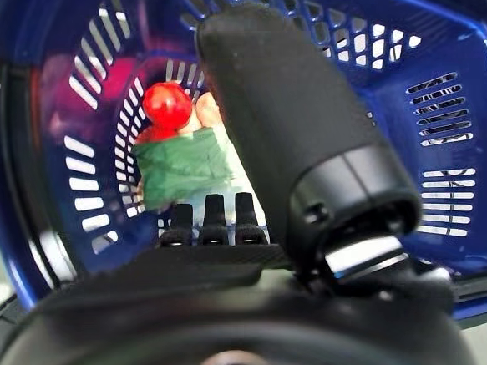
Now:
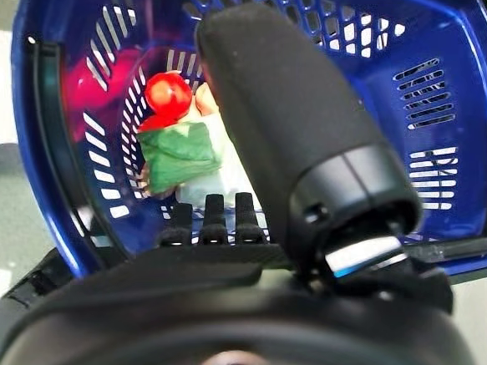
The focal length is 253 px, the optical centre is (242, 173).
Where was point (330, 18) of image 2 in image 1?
[339, 29]
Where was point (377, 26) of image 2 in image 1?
[390, 37]
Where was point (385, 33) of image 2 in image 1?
[399, 45]
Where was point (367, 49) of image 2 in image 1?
[379, 61]
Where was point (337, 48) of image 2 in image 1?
[346, 59]
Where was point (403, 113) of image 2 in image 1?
[417, 128]
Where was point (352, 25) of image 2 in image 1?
[363, 36]
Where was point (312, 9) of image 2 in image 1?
[320, 20]
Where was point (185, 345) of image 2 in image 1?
on the gripper
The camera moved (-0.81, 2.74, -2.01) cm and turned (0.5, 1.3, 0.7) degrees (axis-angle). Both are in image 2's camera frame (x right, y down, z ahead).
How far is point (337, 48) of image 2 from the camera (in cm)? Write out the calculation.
Same point in image 1: (346, 59)
Lens distortion: small
With the camera's turn undone = (346, 59) rotated by (-0.5, -1.3, -0.7) degrees = (338, 61)
Disparity in y = 61 - 48 = 13 px
Pixels from centre = 61 - 173 = -112 px
Depth = (focal length × move down - pixels from centre × move ahead) / disparity = (253 × 2.74 - (-112) × (-2.01)) / 13 = (693.22 - 225.12) / 13 = 468.1 / 13 = 36.0 cm
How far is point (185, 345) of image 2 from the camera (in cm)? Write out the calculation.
Same point in image 1: it moves with the camera, so can't triangulate
Depth ≈ 4.6 cm
